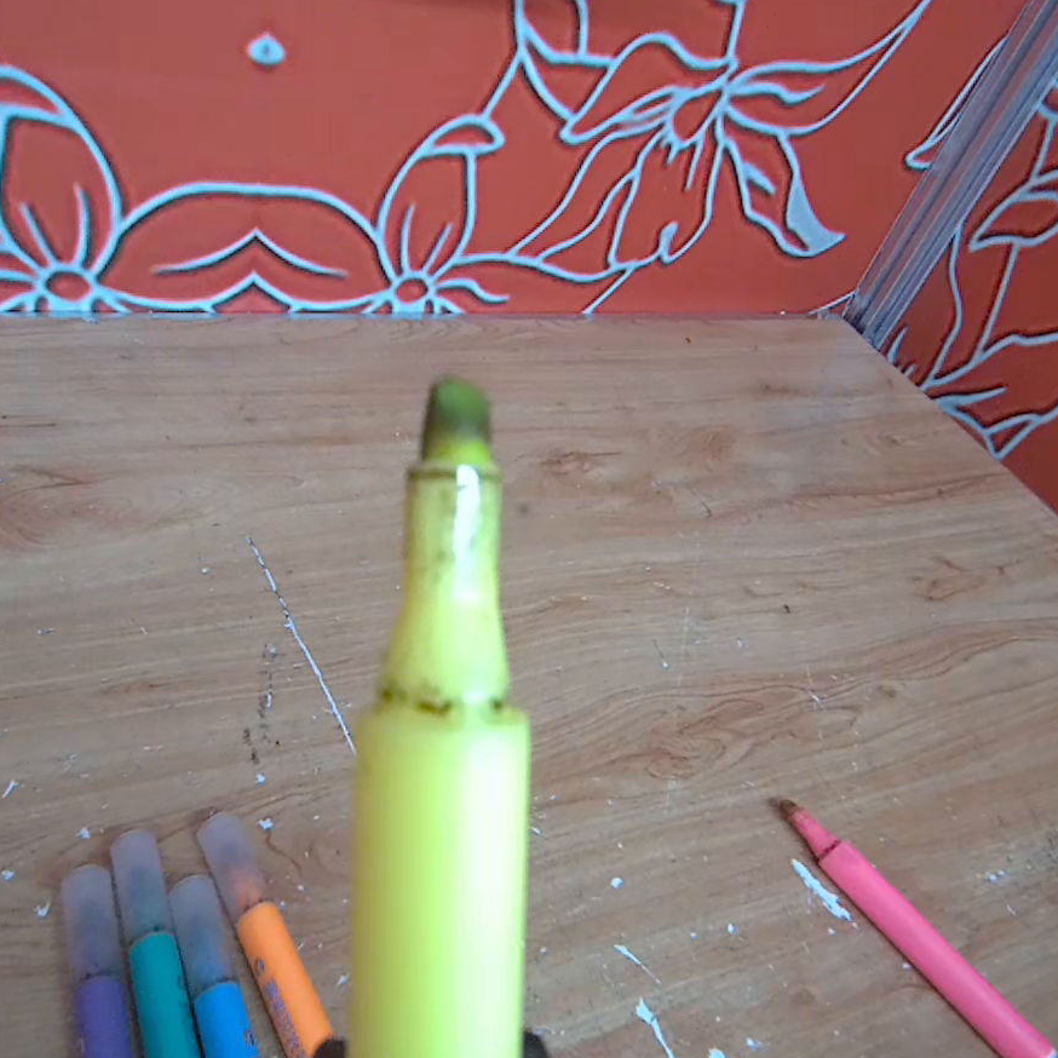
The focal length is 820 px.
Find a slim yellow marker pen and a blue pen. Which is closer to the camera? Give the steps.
Slim yellow marker pen: at (443, 732), depth ≈ 6.6 cm
Blue pen: at (210, 950), depth ≈ 26.5 cm
Compare the depths: 6.6 < 26.5
Closer: slim yellow marker pen
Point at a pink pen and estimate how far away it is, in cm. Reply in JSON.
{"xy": [967, 990], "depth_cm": 31.3}
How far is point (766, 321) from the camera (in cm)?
68.0
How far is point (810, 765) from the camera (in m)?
0.39
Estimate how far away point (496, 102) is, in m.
0.52
